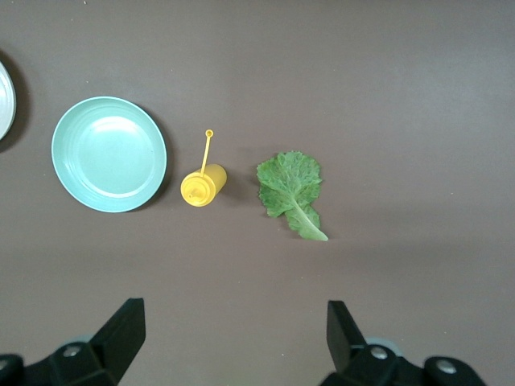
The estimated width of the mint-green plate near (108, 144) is 19.8 centimetres.
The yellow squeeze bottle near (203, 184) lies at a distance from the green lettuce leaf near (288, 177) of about 18.2 centimetres.
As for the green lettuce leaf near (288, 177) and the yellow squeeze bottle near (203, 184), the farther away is the green lettuce leaf.
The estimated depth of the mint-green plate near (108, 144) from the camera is 54.7 centimetres.
